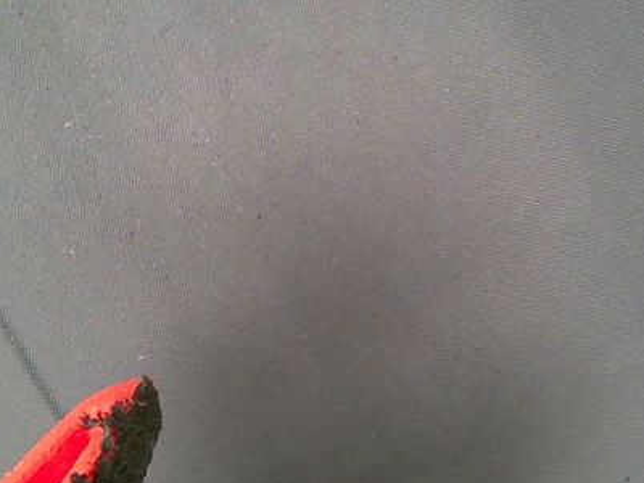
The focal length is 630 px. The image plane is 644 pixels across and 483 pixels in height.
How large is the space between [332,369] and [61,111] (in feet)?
0.34

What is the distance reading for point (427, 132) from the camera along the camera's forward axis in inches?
7.18

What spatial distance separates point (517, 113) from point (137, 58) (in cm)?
10.9

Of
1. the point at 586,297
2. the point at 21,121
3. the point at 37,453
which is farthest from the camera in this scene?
the point at 586,297

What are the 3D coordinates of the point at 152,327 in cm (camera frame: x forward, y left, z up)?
(17.7, 4.7, -2.4)

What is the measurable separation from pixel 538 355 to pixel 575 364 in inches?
0.53

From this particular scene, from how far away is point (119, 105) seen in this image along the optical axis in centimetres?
17.2

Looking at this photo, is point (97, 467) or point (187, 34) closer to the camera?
point (97, 467)

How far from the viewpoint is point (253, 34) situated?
17.5 centimetres

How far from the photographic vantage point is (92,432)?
8.4 cm

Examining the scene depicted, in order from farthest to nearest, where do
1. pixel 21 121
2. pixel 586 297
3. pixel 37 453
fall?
pixel 586 297 > pixel 21 121 > pixel 37 453

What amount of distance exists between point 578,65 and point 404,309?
9.1cm

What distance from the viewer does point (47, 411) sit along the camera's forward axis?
0.576 feet

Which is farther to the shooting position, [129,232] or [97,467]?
[129,232]

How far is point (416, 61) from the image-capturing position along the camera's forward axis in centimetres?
18.1

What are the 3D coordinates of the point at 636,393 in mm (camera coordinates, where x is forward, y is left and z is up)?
(195, -103, -50)

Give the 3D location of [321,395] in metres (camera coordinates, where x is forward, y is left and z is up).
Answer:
(0.184, 0.000, -0.045)

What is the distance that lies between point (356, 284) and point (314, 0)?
0.08m

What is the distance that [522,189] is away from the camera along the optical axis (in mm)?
187

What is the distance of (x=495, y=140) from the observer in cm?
18.5

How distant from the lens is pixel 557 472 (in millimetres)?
194

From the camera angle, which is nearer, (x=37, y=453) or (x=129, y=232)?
(x=37, y=453)

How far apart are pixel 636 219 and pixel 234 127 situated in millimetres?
127
